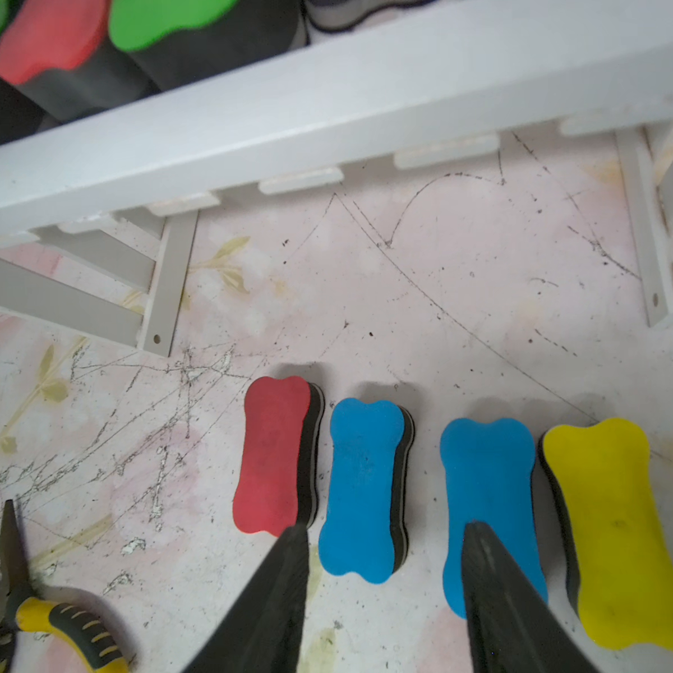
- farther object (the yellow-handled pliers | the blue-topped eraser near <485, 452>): the yellow-handled pliers
